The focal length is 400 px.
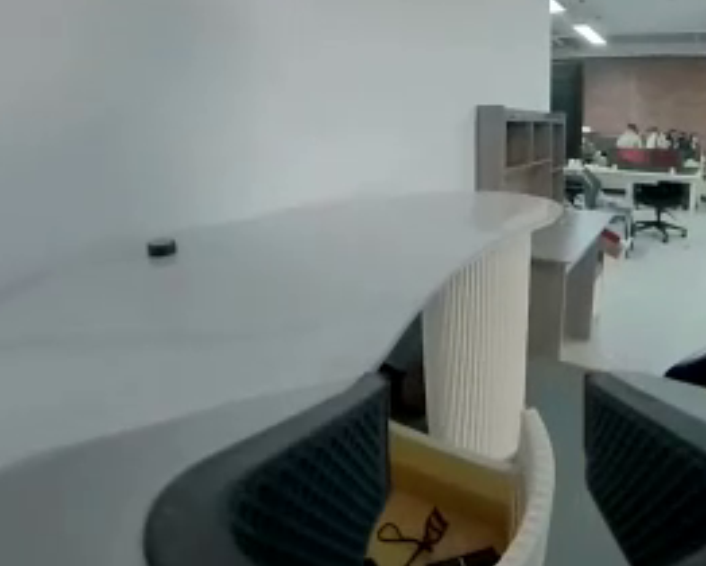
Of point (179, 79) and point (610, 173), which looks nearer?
point (179, 79)

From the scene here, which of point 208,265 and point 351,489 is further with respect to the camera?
point 208,265

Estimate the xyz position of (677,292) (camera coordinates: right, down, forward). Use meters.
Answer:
(2.414, 0.199, 2.488)

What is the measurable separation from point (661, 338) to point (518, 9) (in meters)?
2.139

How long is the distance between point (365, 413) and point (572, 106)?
295.8cm

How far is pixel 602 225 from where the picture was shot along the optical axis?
194.6cm

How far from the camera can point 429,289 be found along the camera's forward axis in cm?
52.5

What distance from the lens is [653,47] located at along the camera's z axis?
3.626 meters

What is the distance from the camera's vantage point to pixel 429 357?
111.8 cm

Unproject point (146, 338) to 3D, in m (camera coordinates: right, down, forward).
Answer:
(-0.226, 0.065, 0.468)

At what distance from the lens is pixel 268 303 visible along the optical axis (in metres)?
0.534

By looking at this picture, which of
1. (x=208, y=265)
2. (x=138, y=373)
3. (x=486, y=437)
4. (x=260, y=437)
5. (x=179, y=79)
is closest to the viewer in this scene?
(x=260, y=437)

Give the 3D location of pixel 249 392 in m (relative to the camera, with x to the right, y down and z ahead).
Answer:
(-0.089, 0.092, 0.367)

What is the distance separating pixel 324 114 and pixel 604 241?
1747 millimetres

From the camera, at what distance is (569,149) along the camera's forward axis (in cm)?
241.6

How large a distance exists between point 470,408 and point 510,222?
53.7 cm

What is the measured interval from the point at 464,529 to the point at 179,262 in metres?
0.561

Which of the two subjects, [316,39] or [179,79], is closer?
[179,79]

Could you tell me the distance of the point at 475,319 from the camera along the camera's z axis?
38.23 inches

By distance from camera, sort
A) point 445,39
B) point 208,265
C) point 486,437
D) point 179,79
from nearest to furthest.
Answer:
point 208,265 → point 179,79 → point 486,437 → point 445,39

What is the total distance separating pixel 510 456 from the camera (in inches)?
45.54

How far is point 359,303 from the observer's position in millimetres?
511

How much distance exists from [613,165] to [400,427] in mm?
4567
